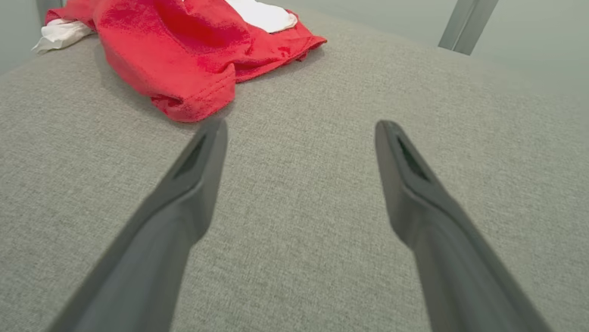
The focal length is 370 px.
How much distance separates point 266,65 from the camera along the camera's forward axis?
330 millimetres

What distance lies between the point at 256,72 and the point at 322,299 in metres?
0.20

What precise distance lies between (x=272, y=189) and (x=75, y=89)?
181 millimetres

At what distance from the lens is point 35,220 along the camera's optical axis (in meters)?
0.21

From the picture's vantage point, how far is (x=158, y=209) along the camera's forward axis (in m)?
0.08

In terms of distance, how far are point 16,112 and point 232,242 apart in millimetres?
191

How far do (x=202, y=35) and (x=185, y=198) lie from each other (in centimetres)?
27.0

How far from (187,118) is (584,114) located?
419 millimetres

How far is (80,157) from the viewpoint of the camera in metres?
0.24

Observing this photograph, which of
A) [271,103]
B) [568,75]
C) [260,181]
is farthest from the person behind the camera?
[568,75]

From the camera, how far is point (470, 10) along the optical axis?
29.04 inches

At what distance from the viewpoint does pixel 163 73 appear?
0.862 feet

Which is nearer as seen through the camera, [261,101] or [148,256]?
[148,256]

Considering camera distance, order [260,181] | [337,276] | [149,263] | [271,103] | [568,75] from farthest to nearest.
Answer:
1. [568,75]
2. [271,103]
3. [260,181]
4. [337,276]
5. [149,263]

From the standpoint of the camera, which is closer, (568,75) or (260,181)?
(260,181)

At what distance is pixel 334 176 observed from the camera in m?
0.26

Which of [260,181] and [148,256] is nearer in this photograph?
[148,256]

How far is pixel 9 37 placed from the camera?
2.183ft

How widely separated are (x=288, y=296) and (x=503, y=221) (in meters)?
0.16

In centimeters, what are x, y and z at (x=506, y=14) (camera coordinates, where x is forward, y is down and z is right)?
(72.6, -31.4, 44.2)

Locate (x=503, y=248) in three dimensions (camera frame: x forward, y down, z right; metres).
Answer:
(0.242, 0.051, 0.133)

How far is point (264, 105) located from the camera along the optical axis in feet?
0.99

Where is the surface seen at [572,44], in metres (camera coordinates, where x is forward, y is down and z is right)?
(0.732, -0.251, 0.582)
